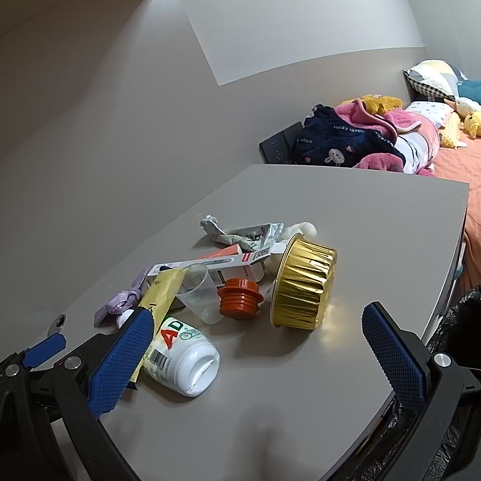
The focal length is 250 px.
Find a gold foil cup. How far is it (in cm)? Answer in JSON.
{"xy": [303, 282], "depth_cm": 17.4}
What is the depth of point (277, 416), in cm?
15.6
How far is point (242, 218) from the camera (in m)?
0.422
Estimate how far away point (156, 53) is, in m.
0.401
